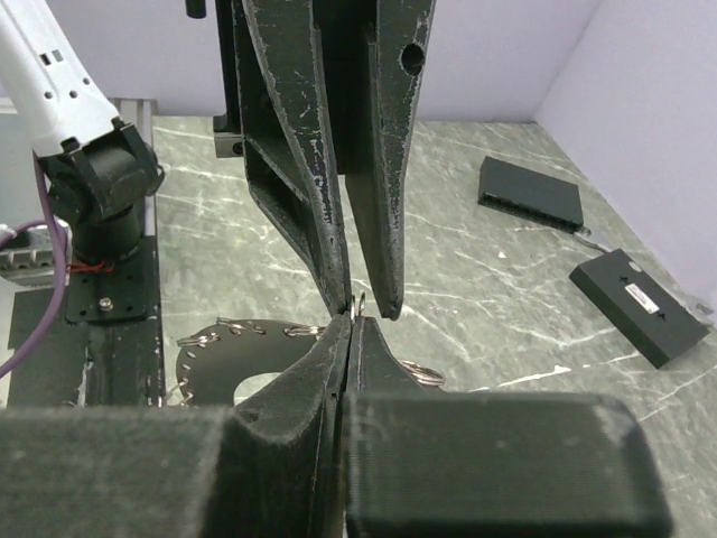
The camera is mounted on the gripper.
Q1. Judging from the image, how far is point (666, 92) from point (28, 333), in cm?
A1. Just about 87.0 centimetres.

Q2. Please report how much more distance separates the camera from point (102, 67) than from point (648, 339). Answer in cm.
A2. It's 9.4 centimetres deeper.

Q3. Nearer to camera: point (28, 333), or point (666, 92)?
A3. Point (28, 333), by the look of it.

